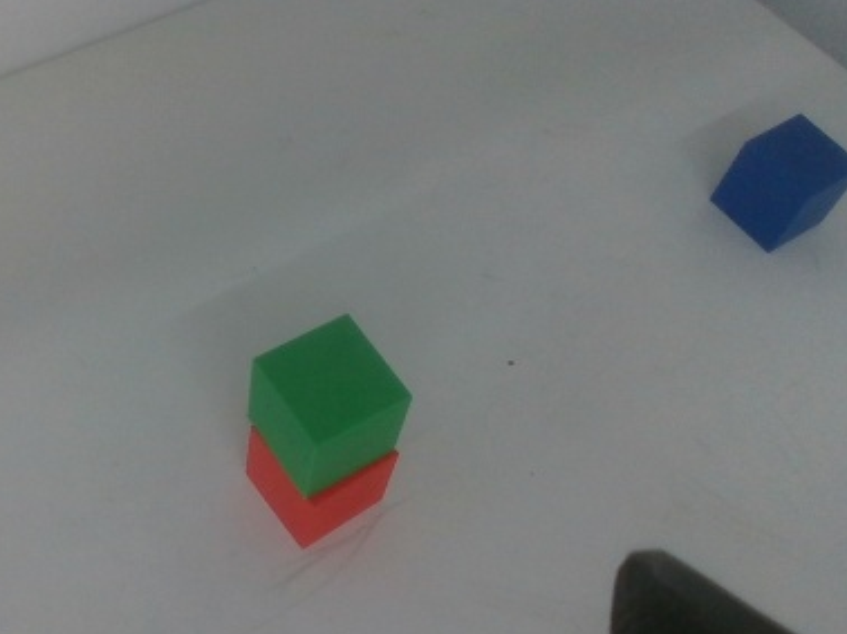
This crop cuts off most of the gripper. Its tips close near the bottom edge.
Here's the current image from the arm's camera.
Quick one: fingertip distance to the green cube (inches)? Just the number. 12
